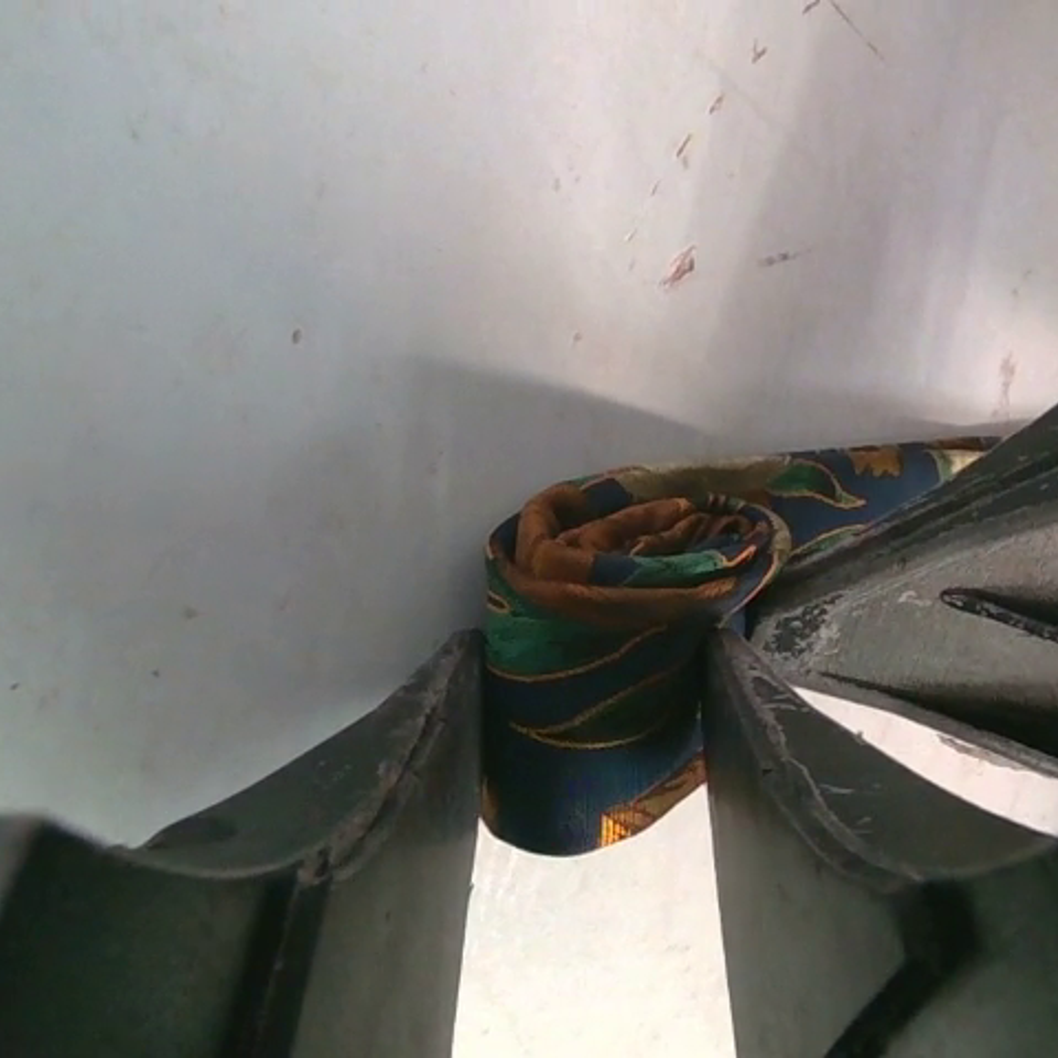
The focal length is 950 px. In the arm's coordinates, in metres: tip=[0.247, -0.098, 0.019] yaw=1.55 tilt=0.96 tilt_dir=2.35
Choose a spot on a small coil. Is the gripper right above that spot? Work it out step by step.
Small coil: pixel (620, 563)
Going straight down, the gripper lands at: (595, 643)
Gap right in the image ≈ -0.006 m (as if seen from straight overhead; perspective puts the point's pixel right of the landing spot)
Gap up in the image ≈ 0.017 m
Image right, in the arm's axes = (cos(yaw), sin(yaw)) = (cos(1.55), sin(1.55)) = (0.021, 1.000)
Image up, in the arm's axes = (-sin(yaw), cos(yaw)) = (-1.000, 0.021)
Move = gap right × image right + gap up × image up = -0.006 × (0.021, 1.000) + 0.017 × (-1.000, 0.021) = (-0.017, -0.006) m
New position = tip + move = (0.247, -0.098) + (-0.017, -0.006) = (0.230, -0.104) m
Distance to move = √((-0.017)² + (-0.006)²) = 0.018 m
Lined up (within 0.02 m)? 0.018 < 0.02, so yes
